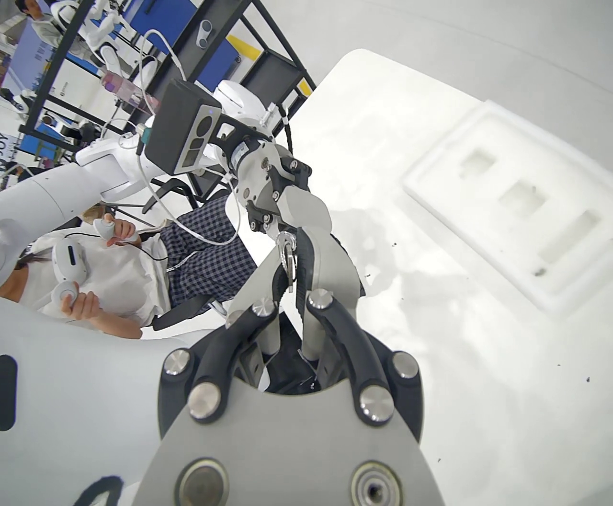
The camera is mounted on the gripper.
dist the silver key seen at (289, 261) to the point at (217, 105) = 14.9 cm.
the silver key seen at (289, 261) range from camera = 10.7 cm.
depth reading for the point at (329, 152) = 57.8 cm.
further back: the point at (217, 105) or the point at (116, 466) = The point at (116, 466).
depth order the point at (400, 338) vs the point at (331, 54) - farther = The point at (331, 54).
distance camera to the point at (308, 266) = 9.9 cm.
